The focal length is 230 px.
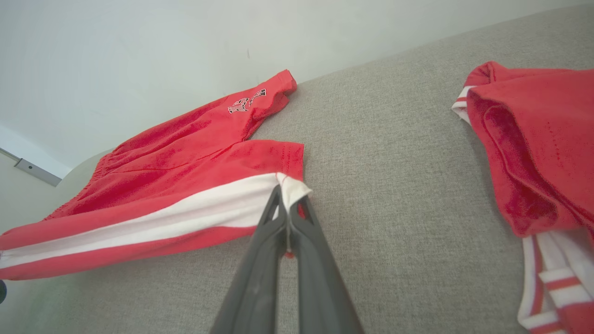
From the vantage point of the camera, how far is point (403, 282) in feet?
0.407

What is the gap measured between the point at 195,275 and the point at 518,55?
32.6 centimetres

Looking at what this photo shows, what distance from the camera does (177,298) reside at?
0.571ft

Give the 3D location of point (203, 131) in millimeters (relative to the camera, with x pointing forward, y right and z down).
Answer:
(273, -108, -44)

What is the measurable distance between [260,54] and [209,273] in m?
0.417

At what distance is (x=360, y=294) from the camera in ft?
0.427

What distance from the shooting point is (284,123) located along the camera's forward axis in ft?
0.796

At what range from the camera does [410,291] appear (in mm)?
120

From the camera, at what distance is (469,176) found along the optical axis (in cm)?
14.1

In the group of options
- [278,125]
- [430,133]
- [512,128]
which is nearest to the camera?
[512,128]

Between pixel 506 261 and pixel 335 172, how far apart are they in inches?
4.40

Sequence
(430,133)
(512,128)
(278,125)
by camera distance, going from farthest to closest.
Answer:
(278,125) > (430,133) > (512,128)

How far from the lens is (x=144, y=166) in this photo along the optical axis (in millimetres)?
261

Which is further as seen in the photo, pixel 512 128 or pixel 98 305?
pixel 98 305

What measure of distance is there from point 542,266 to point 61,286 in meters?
0.394

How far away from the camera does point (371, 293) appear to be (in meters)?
0.129

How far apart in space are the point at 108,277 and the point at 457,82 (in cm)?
36.1

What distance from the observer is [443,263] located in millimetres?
121

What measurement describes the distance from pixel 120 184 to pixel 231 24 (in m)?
0.331

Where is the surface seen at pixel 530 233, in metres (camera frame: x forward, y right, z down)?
(0.102, 0.111, 0.030)

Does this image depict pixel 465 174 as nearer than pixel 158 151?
Yes

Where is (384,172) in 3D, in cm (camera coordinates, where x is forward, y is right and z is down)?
(16.5, 6.6, 0.3)

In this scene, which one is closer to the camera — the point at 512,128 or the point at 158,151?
the point at 512,128
